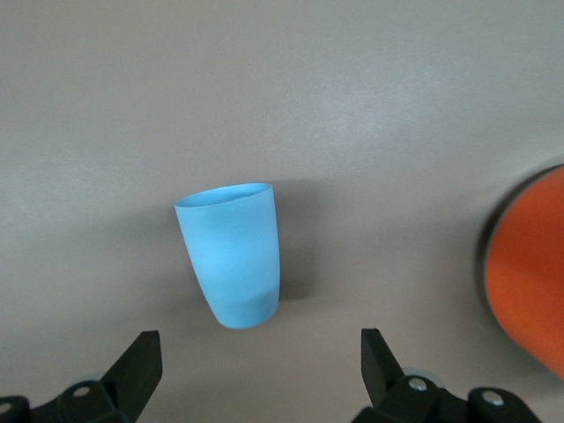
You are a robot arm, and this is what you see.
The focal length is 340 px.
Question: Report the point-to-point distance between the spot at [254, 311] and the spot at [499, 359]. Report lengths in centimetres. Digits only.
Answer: 23.8

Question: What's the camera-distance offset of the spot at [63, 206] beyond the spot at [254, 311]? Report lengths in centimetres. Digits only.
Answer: 4.6

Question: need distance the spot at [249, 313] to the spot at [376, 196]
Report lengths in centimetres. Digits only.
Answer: 14.5

